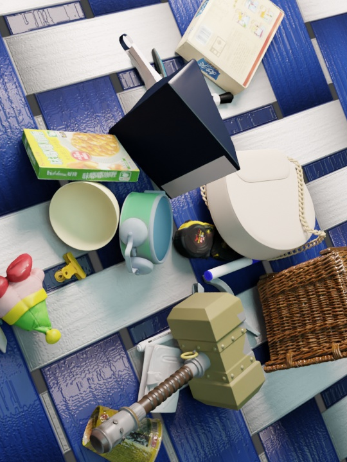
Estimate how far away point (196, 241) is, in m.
1.067
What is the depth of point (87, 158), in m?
0.967
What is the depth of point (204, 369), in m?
0.891
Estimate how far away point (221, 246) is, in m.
1.096
